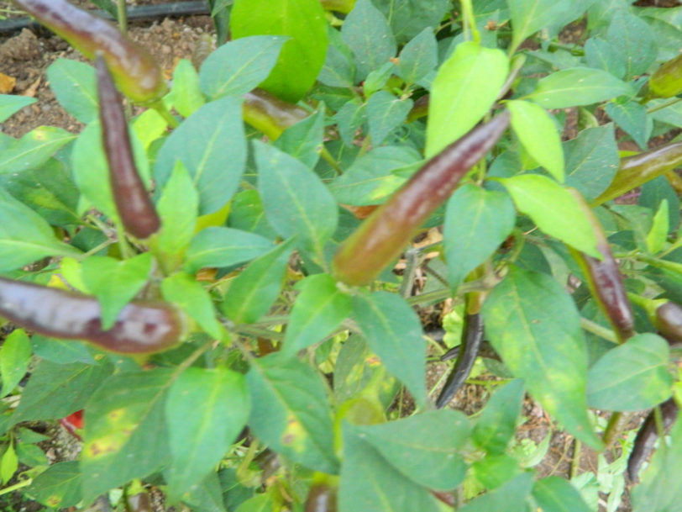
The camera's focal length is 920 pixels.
(1) camera to the green leaf at (542,345) distance pls
Give it in centimetres. Roughly is fine. Format: JSON
Solution: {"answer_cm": 35}
(2) Pixel (595,140) — depth in centimetres? Roughly is fine. Format: JSON
Solution: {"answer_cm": 39}
(3) What is the Euclidean distance between the green leaf at (542,345) and pixel (380,178) in centimetres? Roughly is fine. Format: JSON
Solution: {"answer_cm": 9}
